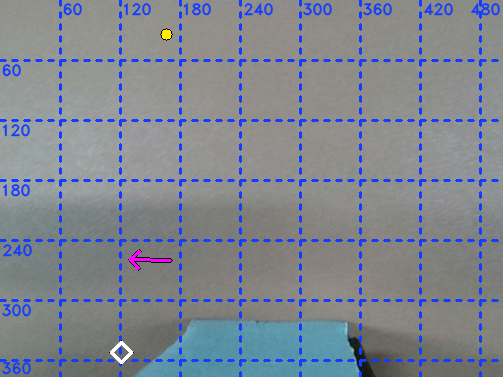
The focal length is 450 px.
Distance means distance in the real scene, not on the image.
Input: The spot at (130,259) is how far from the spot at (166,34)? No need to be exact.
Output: That's roughly 0.09 meters.
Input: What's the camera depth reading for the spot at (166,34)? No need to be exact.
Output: It's roughly 0.17 meters from the lens.
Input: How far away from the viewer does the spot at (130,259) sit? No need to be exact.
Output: About 0.17 meters.
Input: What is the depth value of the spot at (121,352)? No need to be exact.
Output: Close to 0.17 meters.
